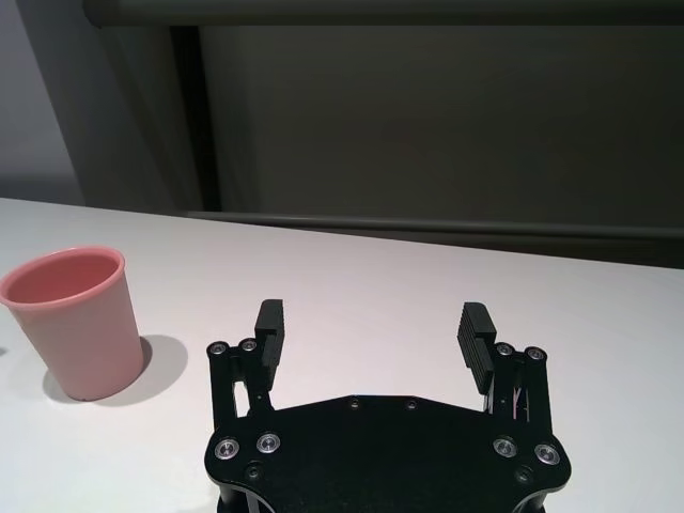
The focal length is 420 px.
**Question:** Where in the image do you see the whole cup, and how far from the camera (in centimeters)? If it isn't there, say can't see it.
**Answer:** x=74, y=322, 24 centimeters

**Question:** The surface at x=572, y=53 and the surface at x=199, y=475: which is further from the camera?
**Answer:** surface at x=572, y=53

